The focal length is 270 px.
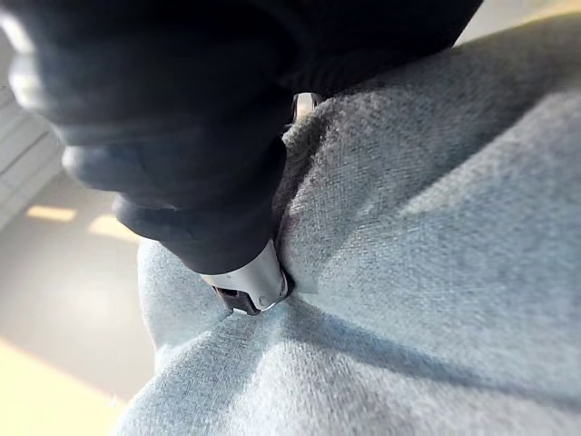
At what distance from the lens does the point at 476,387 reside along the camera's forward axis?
73 mm

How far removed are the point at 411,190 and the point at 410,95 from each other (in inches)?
0.93

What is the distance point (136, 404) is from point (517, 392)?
12.6 cm

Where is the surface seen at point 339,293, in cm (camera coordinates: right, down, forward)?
(1.7, 2.0, 8.4)

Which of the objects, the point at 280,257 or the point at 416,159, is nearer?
the point at 416,159

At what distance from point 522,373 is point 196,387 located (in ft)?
0.33

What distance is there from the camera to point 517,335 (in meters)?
0.06

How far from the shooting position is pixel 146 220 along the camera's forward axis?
6.5cm

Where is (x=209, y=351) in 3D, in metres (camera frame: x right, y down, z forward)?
(-0.029, 0.048, 0.108)

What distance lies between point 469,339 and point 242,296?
0.219 ft

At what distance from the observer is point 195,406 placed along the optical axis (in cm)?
9.8

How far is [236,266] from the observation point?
8.0 centimetres

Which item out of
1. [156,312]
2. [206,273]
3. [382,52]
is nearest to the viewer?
[382,52]

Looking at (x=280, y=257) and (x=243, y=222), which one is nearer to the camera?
(x=243, y=222)

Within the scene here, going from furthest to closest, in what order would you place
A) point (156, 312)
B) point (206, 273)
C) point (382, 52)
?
point (156, 312)
point (206, 273)
point (382, 52)

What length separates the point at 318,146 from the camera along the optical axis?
0.253ft

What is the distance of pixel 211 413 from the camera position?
0.311 ft

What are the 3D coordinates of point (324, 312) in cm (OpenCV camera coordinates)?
(1.4, 2.8, 9.3)

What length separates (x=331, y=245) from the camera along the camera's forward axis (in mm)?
81

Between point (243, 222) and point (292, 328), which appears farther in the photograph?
point (292, 328)

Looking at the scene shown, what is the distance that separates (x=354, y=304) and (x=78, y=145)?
76mm

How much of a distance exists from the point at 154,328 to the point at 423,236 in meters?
0.12

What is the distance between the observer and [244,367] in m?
0.10
